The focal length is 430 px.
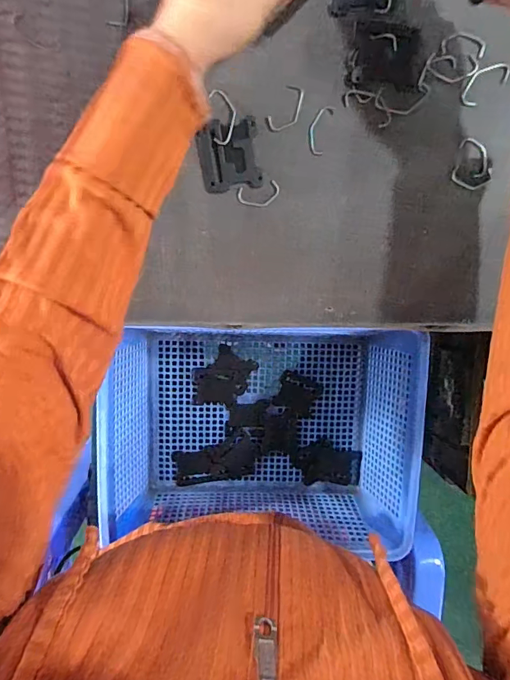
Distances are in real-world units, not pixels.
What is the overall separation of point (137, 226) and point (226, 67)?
0.516ft

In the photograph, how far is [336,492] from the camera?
0.504m

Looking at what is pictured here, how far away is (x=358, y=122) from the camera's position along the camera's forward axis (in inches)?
13.06

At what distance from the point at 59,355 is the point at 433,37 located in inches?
13.95

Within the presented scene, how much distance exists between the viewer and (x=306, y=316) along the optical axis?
0.357 metres

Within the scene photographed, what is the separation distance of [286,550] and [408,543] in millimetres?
216

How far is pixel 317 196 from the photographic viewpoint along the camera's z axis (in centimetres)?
34.1

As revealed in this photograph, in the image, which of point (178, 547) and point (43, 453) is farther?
point (178, 547)

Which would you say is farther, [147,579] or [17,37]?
[17,37]

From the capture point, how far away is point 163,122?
24.1 centimetres

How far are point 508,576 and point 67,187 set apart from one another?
1.029 feet

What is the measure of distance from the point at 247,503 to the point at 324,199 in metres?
0.333

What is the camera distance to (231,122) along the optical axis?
1.070 feet

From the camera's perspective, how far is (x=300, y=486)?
0.507m

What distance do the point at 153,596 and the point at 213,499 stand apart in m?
0.277

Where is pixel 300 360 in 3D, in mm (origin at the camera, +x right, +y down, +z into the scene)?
(52, 23, 487)

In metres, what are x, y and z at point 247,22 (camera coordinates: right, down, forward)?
(-0.004, -0.186, 0.254)

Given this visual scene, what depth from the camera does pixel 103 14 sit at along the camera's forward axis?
0.314 metres

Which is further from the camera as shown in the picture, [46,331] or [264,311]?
[264,311]

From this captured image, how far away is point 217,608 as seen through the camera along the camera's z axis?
21.3 cm

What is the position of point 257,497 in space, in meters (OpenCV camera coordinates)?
(0.003, 0.183, 0.493)

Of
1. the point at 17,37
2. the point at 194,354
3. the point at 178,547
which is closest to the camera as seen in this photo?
the point at 178,547

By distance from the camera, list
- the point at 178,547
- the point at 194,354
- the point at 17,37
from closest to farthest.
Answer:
the point at 178,547
the point at 17,37
the point at 194,354
